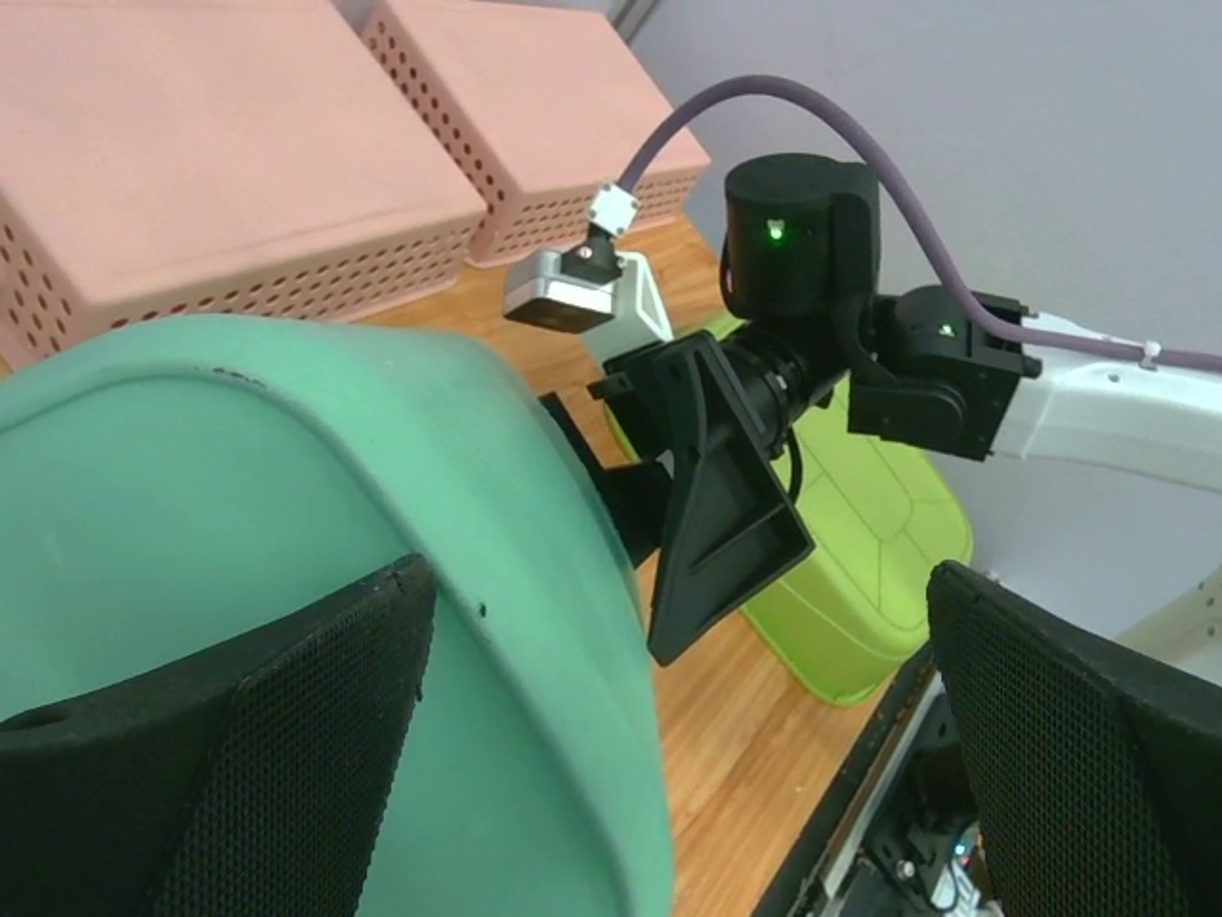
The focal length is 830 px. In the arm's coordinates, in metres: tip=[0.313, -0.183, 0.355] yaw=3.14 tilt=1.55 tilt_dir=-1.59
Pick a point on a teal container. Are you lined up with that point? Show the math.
Teal container: at (186, 476)
Spot straight below the gripper: (291, 851)
Offset right in the image: about -0.079 m
Offset up in the image: about 0.006 m
Image right, in the arm's axes = (cos(yaw), sin(yaw)) = (cos(3.14), sin(3.14)) = (-1.000, 0.002)
Image up, in the arm's axes = (-sin(yaw), cos(yaw)) = (-0.002, -1.000)
Move = offset right * image right + offset up * image up = -0.079 * (-1.000, 0.002) + 0.006 * (-0.002, -1.000) = (0.079, -0.006) m
Goal = tip + move = (0.313, -0.183) + (0.079, -0.006) = (0.392, -0.189) m
Distance to move = sqrt(0.079^2 + (-0.006)^2) = 0.079 m
Lined up (within 0.02 m)? 0.079 >= 0.02, so no
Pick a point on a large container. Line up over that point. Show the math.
Large container: at (140, 161)
Spot straight below the gripper: (291, 851)
Offset right in the image: about -0.172 m
Offset up in the image: about 0.304 m
Image right, in the arm's axes = (cos(yaw), sin(yaw)) = (cos(3.14), sin(3.14)) = (-1.000, 0.002)
Image up, in the arm's axes = (-sin(yaw), cos(yaw)) = (-0.002, -1.000)
Move = offset right * image right + offset up * image up = -0.172 * (-1.000, 0.002) + 0.304 * (-0.002, -1.000) = (0.171, -0.304) m
Goal = tip + move = (0.313, -0.183) + (0.171, -0.304) = (0.484, -0.487) m
Distance to move = sqrt(0.171^2 + (-0.304)^2) = 0.349 m
Lined up before moving (within 0.02 m)? 0.349 >= 0.02, so no
